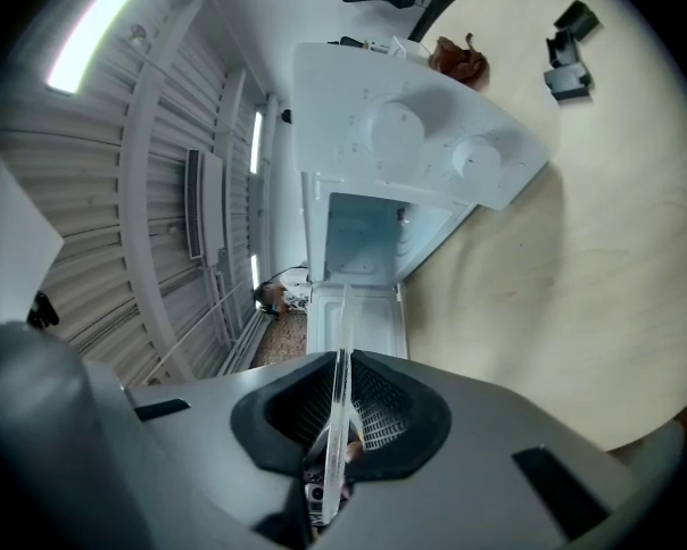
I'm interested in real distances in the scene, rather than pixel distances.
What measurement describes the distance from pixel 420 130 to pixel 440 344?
41.3 cm

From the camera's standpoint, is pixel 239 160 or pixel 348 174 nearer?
pixel 348 174

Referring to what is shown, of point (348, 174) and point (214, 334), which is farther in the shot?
point (214, 334)

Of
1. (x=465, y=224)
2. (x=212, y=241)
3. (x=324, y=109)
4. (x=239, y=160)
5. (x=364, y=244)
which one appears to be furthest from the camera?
(x=239, y=160)

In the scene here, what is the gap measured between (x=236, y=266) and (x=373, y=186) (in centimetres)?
325.3

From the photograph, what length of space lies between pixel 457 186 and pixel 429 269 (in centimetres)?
28.2

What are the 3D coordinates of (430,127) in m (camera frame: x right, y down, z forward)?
(0.066, -0.111, 0.096)

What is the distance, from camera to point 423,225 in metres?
0.338

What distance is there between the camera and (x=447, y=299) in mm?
336

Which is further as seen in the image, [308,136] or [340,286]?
[340,286]

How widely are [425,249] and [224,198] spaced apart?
117.93 inches

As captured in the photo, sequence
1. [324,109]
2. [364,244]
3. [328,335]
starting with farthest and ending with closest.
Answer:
[364,244] > [328,335] > [324,109]

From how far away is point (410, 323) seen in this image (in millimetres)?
468

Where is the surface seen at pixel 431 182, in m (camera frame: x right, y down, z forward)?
(0.092, -0.097, 0.153)

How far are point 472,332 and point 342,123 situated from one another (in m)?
0.354

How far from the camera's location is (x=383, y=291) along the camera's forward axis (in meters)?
0.490

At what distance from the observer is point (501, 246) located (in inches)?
7.65

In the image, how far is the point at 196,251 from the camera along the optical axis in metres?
2.042

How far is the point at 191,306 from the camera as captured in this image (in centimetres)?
193.1

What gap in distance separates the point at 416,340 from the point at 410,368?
0.407 metres

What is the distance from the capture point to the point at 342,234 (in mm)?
540

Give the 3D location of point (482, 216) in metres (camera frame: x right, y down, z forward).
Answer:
(0.225, -0.093, 0.222)

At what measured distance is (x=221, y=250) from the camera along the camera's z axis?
2.279m
